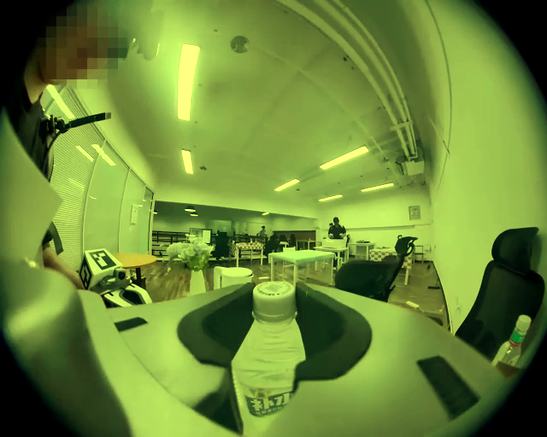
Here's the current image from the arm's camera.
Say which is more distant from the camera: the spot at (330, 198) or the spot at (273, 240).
The spot at (330, 198) is more distant.

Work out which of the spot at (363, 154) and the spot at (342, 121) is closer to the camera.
The spot at (342, 121) is closer to the camera.

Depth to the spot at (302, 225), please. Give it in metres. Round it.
About 6.8m.

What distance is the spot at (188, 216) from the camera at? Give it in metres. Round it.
Estimated at 5.2m.

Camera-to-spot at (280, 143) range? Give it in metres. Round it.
The spot at (280, 143) sits about 3.4m away.

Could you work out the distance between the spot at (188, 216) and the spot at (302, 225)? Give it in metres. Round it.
Best guess: 5.7m.

